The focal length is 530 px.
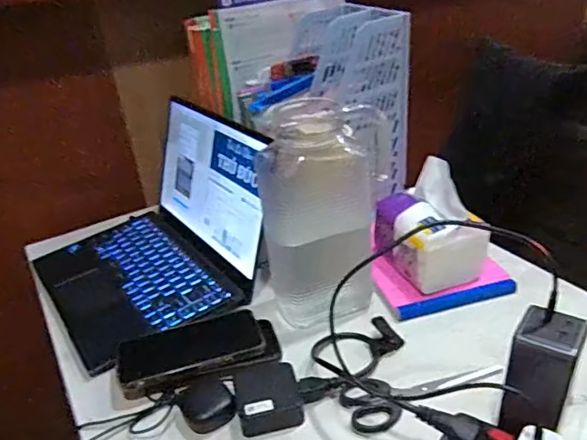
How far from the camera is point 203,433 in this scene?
517mm

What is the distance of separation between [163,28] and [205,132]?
0.318 m

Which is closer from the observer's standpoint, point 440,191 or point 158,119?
point 440,191

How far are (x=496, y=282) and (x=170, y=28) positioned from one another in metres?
0.738

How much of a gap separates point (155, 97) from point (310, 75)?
0.372 metres

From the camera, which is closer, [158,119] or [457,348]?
[457,348]

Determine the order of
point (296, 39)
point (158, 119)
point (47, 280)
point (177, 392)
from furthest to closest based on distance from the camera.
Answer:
point (158, 119), point (296, 39), point (47, 280), point (177, 392)

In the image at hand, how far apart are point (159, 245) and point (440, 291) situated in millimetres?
448

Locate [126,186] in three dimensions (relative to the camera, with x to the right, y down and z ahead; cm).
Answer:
(-35.1, -6.9, 111.3)

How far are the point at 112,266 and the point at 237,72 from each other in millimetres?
363

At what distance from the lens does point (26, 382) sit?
3.902 ft

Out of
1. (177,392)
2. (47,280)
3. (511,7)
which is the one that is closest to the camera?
(177,392)

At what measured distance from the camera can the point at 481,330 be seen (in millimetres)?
615

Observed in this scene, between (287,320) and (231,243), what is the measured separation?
14.1 cm

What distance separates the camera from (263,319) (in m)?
0.663

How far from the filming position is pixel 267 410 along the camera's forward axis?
505mm

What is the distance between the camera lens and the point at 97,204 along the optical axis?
1.082 metres

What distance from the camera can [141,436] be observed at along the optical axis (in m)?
0.521

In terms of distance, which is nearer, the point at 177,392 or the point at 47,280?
the point at 177,392

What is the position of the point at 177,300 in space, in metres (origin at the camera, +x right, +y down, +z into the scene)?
(-0.156, 0.109, 0.703)

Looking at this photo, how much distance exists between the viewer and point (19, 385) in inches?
46.38

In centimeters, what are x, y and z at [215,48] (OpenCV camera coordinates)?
(-11.9, -25.9, 82.5)

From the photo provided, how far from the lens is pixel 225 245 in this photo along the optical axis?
75.6 cm
